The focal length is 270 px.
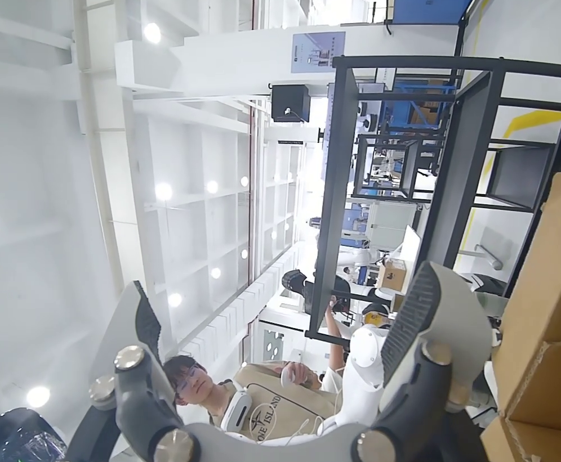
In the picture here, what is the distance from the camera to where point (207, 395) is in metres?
1.052

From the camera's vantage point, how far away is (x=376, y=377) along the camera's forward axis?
454 millimetres

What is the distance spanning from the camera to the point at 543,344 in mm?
208

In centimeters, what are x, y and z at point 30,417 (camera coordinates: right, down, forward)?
(-41.2, 30.4, 40.9)

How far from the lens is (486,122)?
1.886 ft

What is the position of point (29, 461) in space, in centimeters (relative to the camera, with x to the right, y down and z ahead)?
(-38.3, 34.8, 36.5)

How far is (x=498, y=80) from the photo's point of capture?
1.827 ft

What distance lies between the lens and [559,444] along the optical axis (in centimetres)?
19.5

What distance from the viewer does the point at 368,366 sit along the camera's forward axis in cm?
45.9

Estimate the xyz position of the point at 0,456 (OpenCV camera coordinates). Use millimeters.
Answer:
(-413, 329, 347)

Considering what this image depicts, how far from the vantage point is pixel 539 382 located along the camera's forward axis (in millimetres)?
211

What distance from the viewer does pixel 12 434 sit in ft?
1.233
